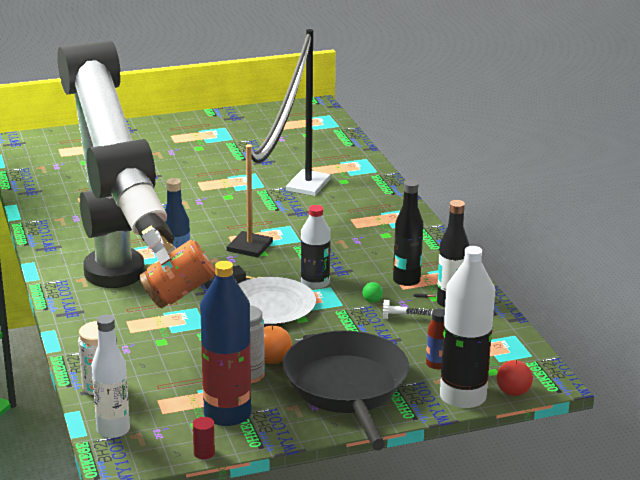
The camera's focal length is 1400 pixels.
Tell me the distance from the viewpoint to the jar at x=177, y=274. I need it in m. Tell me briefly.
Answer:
It's roughly 2.51 m from the lens.
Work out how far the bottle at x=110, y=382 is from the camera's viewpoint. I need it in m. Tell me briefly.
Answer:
The camera is 2.46 m from the bottle at x=110, y=382.
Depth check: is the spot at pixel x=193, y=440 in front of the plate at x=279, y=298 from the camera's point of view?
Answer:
Yes.
